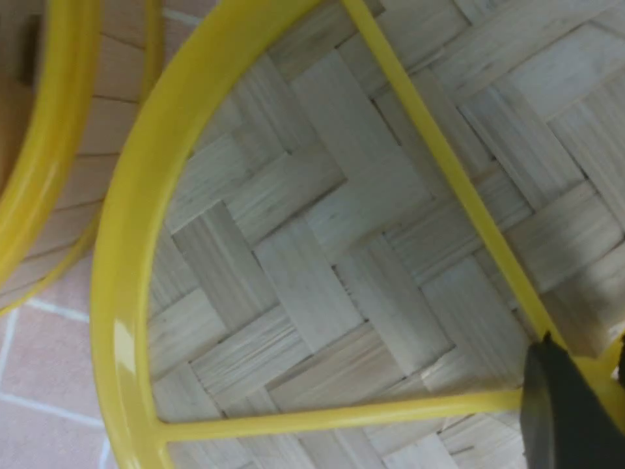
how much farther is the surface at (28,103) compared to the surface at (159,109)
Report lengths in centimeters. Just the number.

5.6

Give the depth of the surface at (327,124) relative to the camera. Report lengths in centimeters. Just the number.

13.6

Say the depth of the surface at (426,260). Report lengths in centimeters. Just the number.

13.3

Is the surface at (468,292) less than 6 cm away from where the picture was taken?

no

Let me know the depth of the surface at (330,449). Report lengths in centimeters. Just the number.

14.7

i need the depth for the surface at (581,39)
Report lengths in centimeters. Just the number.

12.7

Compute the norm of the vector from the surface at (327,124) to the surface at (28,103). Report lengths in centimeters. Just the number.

11.5

